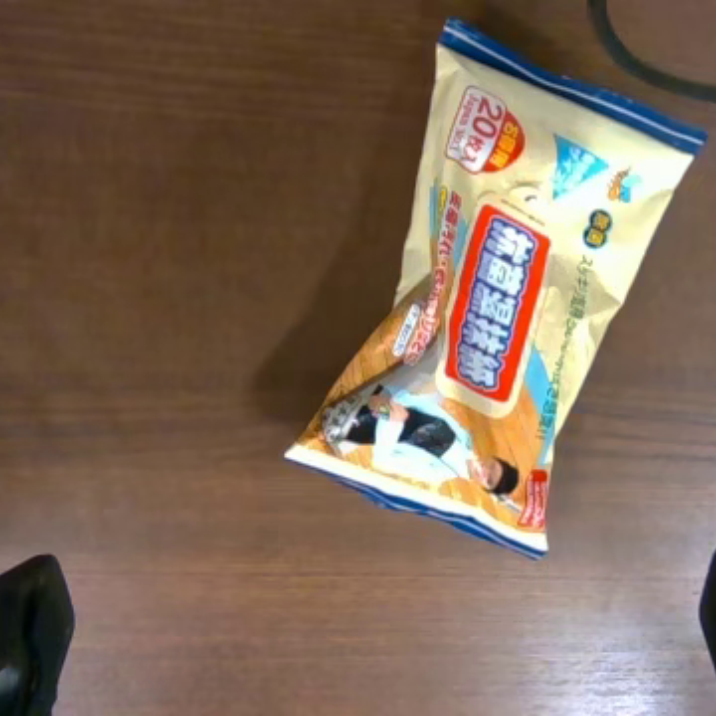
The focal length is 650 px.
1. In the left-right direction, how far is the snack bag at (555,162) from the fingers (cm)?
right by 7.7
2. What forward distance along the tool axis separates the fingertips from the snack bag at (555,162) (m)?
0.243
